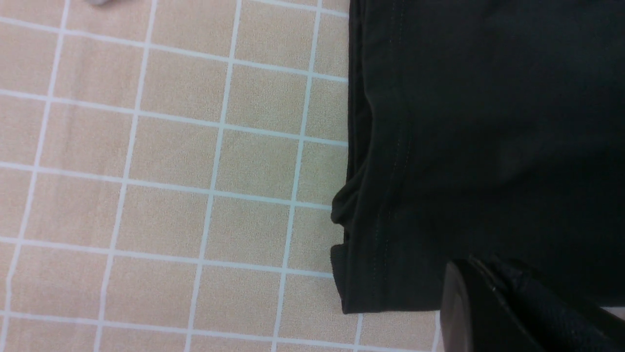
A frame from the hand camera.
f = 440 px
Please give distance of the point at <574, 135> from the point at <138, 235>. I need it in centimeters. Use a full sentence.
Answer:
The 3D distance between the point at <574, 135> and the point at <138, 235> comes to 25.5 cm.
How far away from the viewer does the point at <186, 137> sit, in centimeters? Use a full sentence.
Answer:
The camera is separated from the point at <186, 137> by 25.3 cm.
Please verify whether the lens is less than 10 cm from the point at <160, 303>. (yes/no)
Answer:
No.
